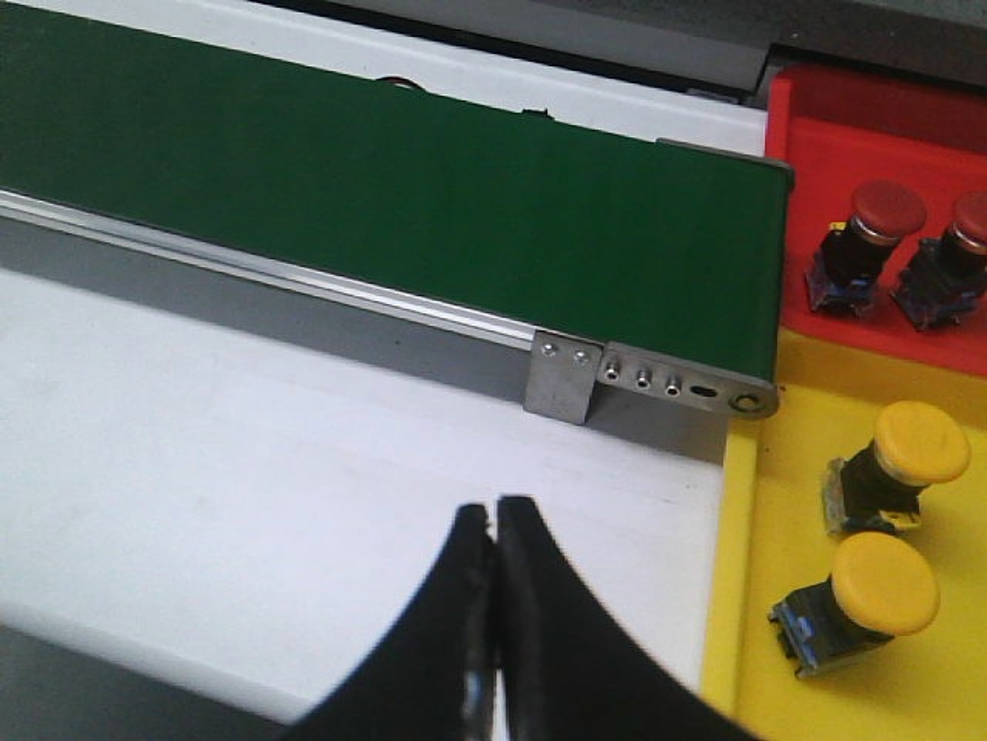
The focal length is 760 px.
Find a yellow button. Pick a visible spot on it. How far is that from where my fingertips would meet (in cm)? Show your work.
Where the fingertips would meet: at (507, 561), depth ~ 11.7 cm
Yellow button: at (885, 587), depth ~ 28.1 cm
Forward = object depth - fingertip depth = 28.1 - 11.7 = 16.4 cm
Right of the fingertips ~ 14.3 cm
Down from the fingertips ~ 5.4 cm
Total distance = sqrt(forward**2 + right**2 + down**2) = sqrt(16.4**2 + 14.3**2 + 5.4**2) = 22.4 cm
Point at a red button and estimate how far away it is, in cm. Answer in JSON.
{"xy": [889, 209], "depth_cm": 39.7}
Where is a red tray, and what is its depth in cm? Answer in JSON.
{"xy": [848, 130], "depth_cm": 55.8}
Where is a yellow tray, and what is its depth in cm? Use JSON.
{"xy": [919, 687], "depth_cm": 33.3}
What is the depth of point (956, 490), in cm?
39.1
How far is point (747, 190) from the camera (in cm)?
41.4
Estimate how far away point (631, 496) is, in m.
0.382
